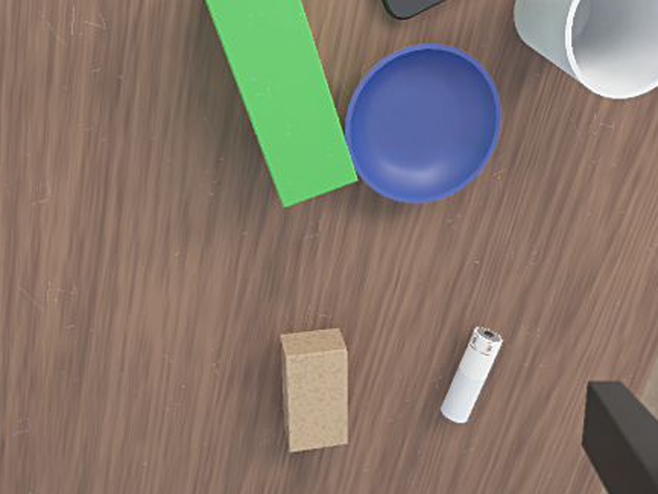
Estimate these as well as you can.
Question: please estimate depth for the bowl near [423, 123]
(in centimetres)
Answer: The depth is 43.7 centimetres.

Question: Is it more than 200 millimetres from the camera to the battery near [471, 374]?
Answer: Yep

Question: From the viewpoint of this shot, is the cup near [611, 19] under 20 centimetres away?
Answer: Nope

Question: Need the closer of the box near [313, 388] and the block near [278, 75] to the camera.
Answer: The nearer one is the block.

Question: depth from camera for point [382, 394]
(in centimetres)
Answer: Looks like 52.3 centimetres.

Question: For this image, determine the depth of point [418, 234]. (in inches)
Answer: 18.7 inches or so.

